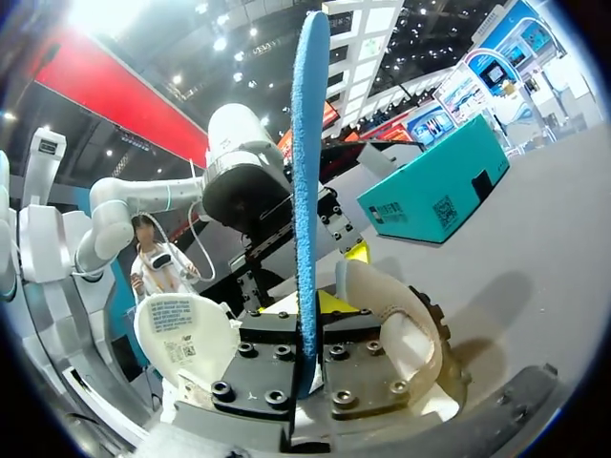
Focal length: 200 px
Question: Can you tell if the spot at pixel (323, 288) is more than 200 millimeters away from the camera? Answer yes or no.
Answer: yes

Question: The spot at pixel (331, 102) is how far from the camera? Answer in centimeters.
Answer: about 643.0 centimeters

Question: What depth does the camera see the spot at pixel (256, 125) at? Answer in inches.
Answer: about 10.6 inches

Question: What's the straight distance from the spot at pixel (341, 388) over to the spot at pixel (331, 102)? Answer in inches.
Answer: about 304.4 inches

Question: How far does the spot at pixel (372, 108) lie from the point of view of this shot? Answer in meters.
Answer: about 6.453 meters

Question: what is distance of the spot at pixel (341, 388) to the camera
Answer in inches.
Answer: about 1.8 inches

